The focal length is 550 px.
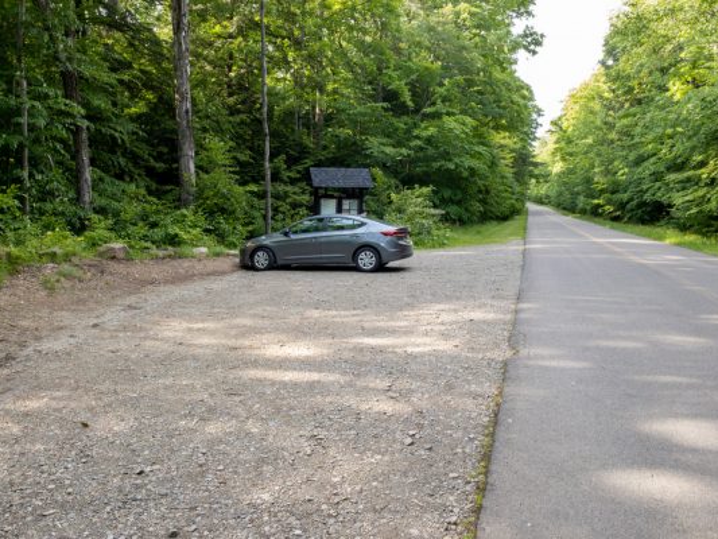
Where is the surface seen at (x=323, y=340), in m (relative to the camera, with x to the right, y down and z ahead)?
(-0.44, 0.88, 6.79)

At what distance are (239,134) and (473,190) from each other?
15134 millimetres

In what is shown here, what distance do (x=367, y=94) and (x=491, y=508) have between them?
30716mm

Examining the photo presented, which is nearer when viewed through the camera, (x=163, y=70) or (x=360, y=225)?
(x=360, y=225)

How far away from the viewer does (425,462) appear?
11.7 feet

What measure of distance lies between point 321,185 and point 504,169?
72.9 ft

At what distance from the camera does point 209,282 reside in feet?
39.8

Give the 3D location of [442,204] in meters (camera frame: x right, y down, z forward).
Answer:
(4.96, -3.88, 32.68)

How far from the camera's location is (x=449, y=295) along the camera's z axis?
10.2 m

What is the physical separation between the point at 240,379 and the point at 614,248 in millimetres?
17817

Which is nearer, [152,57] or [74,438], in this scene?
[74,438]

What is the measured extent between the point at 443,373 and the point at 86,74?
16212mm

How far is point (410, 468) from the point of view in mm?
3474

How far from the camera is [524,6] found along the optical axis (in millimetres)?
37248

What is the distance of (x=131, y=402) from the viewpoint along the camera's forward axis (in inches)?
183

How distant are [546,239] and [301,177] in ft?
40.2

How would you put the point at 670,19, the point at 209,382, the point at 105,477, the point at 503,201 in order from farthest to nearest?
the point at 503,201
the point at 670,19
the point at 209,382
the point at 105,477

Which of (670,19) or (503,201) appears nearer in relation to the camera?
(670,19)

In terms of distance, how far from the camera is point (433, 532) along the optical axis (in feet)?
9.16

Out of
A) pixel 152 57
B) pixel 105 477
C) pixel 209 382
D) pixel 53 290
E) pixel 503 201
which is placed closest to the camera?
pixel 105 477

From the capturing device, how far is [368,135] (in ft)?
100

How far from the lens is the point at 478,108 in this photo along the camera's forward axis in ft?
107

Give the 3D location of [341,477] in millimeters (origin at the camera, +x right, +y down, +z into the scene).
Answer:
(-108, 1273, 3352)
